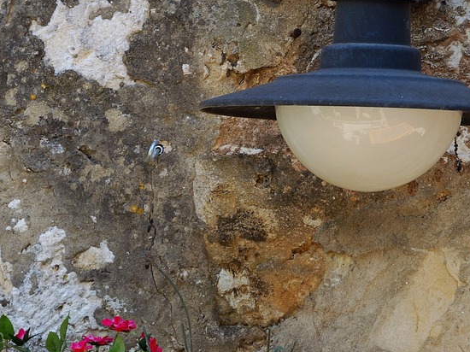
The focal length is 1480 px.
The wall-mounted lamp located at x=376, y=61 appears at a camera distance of 115 cm.
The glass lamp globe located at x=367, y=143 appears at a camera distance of 114 cm.
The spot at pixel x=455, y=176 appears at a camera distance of 130 cm.
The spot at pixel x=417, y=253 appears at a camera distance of 131 cm.
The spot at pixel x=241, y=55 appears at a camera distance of 131 cm.
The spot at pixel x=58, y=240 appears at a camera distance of 133 cm.
